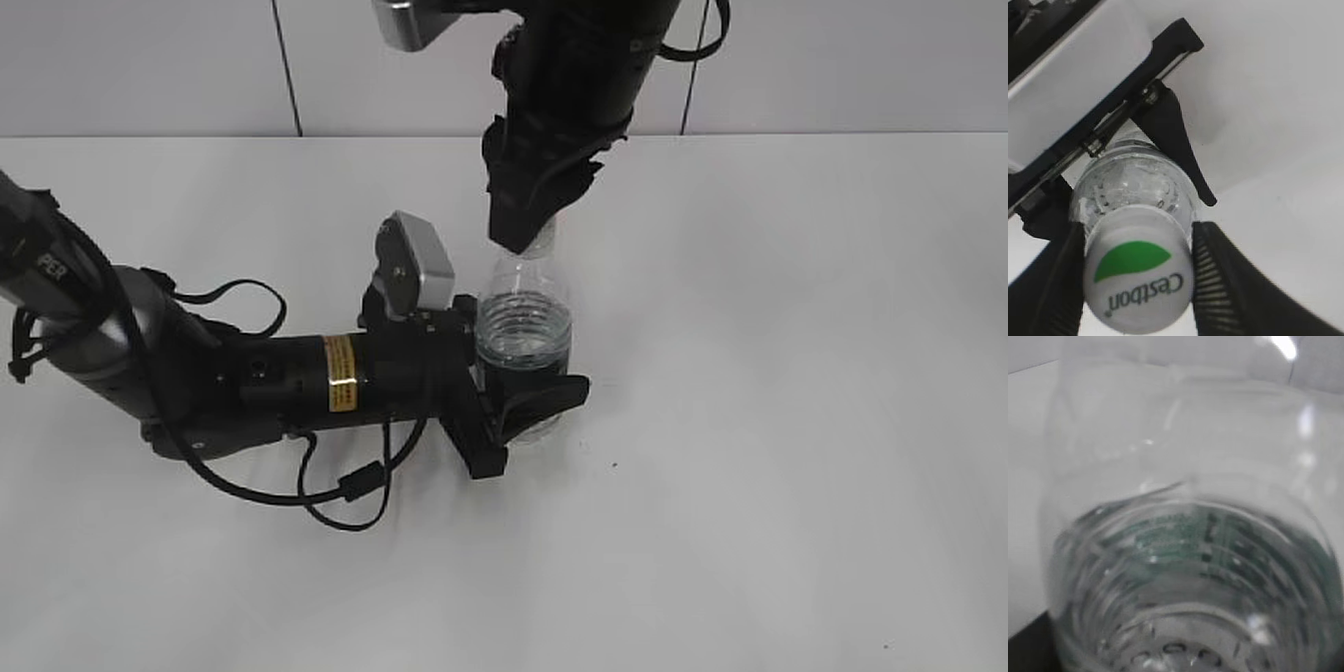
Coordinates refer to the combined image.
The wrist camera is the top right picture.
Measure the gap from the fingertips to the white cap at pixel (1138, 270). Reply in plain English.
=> The distance from the fingertips to the white cap at pixel (1138, 270) is 1.8 cm.
